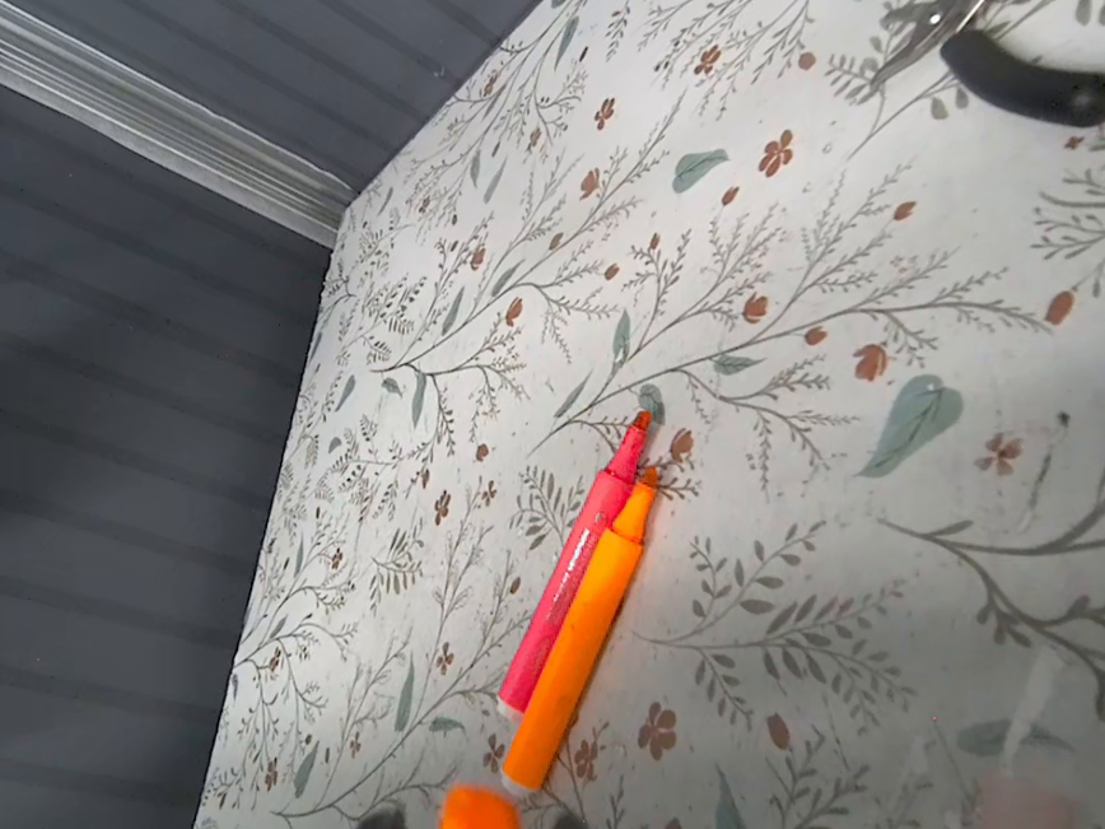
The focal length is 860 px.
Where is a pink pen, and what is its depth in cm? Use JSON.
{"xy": [611, 487], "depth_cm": 32.4}
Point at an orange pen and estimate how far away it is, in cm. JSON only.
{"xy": [577, 652], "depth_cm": 31.2}
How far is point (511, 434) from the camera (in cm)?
42.5
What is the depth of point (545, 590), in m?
0.336
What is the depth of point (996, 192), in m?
0.242
